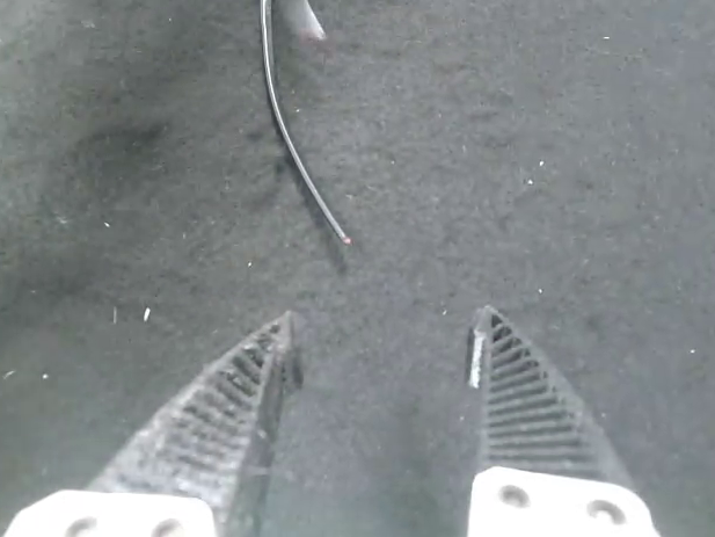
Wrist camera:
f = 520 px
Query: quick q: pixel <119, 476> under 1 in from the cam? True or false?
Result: False.
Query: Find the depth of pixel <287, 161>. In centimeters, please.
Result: Approximately 20.2 cm.
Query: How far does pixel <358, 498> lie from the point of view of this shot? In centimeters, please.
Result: Approximately 16.5 cm.
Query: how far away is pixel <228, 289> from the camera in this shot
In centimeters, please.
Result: Approximately 18.3 cm.
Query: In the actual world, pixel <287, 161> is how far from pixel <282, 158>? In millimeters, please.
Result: Approximately 3 mm.
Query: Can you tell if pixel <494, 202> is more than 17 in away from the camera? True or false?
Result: False.
